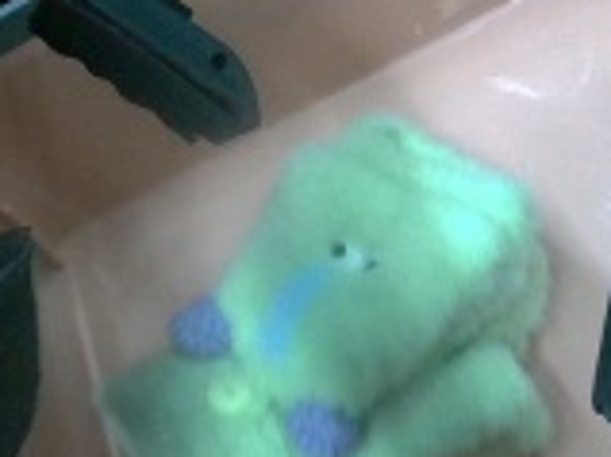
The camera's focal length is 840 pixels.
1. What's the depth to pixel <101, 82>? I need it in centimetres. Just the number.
25.9
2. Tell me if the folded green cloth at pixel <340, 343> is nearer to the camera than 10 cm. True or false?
False
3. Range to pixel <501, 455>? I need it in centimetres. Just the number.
20.2
